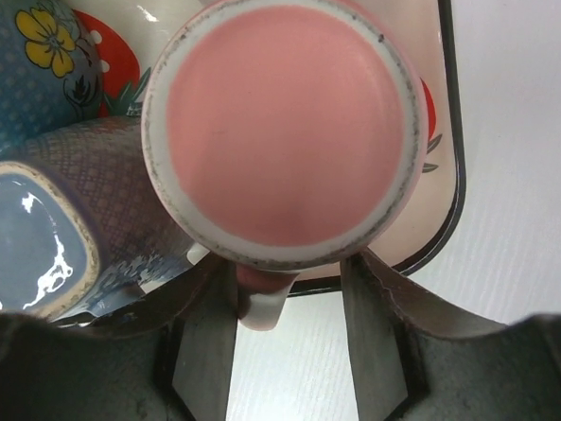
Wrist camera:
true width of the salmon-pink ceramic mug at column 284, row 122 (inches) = 2.3
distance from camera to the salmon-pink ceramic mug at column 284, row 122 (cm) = 8.4
